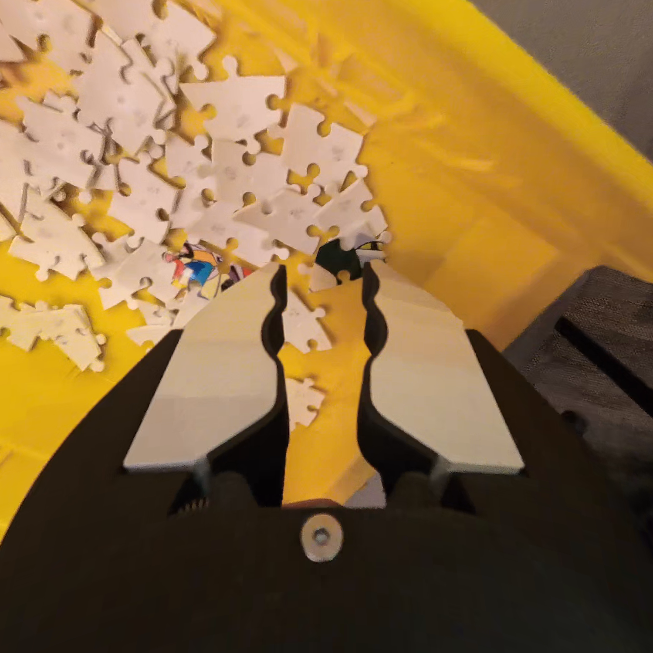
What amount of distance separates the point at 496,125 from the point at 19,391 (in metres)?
0.224

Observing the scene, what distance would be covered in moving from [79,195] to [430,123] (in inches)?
5.72

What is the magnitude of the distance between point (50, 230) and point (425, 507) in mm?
182

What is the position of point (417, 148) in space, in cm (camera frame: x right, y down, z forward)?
(2.9, -5.7, 10.7)

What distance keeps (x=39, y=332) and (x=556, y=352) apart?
1.131 meters

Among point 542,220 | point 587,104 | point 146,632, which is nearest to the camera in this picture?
point 146,632

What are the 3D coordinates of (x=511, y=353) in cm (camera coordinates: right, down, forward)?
(9.9, 1.3, 19.0)

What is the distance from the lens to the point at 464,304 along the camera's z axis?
5.43 inches

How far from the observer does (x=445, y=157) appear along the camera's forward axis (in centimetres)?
9.3

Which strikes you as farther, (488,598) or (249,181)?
(249,181)

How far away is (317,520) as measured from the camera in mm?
54

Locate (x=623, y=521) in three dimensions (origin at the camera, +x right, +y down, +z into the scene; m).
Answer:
(0.046, 0.030, 0.058)

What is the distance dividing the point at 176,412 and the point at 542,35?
0.558 feet

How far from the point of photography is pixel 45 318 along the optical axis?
0.176m

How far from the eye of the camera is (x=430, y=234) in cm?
15.4

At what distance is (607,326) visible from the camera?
94.4 cm

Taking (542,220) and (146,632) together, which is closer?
(146,632)

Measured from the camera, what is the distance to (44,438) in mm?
169

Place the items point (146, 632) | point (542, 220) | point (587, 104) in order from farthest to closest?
point (587, 104) → point (542, 220) → point (146, 632)

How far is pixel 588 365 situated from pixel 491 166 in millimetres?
1176

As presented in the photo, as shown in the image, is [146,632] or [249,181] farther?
[249,181]

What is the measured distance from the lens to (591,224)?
0.250ft

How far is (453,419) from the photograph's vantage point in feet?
0.235
